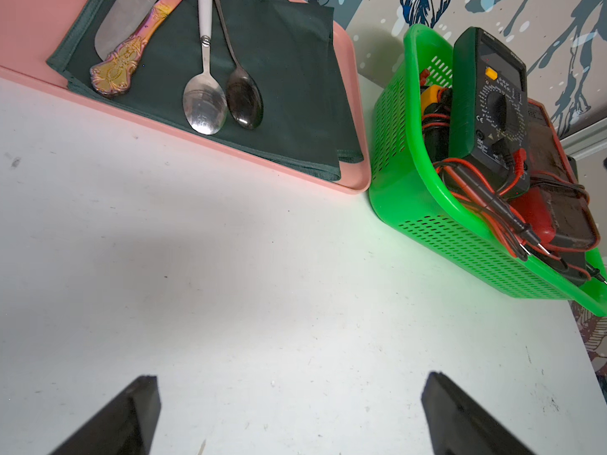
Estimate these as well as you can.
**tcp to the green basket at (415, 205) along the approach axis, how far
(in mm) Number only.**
198

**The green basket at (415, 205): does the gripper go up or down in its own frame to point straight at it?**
down

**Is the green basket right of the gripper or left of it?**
right

